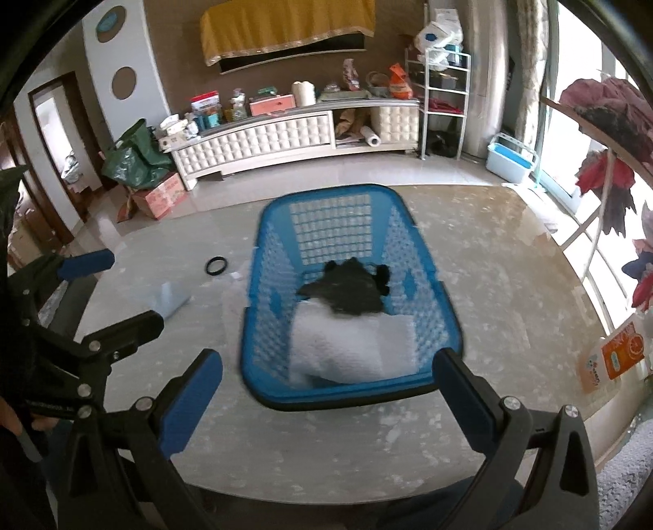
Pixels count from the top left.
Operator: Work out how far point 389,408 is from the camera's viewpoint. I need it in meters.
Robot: It's roughly 0.249 m from the lens.
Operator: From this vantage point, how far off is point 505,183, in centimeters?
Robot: Its depth is about 124.0 cm.
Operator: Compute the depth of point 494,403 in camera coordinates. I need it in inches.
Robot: It's 2.4 in away.
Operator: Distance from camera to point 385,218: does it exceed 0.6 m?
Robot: no
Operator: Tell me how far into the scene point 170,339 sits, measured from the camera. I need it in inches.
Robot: Estimated at 13.1 in.
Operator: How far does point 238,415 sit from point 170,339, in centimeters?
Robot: Roughly 17.6 cm in a straight line.
